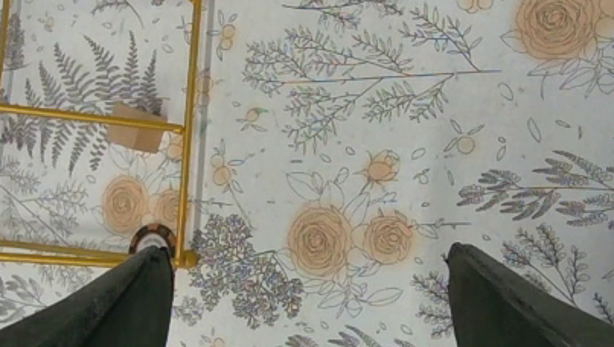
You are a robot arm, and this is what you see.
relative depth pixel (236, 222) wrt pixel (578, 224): 8.9 cm
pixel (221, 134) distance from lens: 41.3 cm
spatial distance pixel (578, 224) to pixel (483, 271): 21.7 cm
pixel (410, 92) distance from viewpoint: 35.9 cm
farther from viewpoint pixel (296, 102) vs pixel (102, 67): pixel (102, 67)
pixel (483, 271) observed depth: 12.0 cm
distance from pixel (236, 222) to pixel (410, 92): 13.1 cm
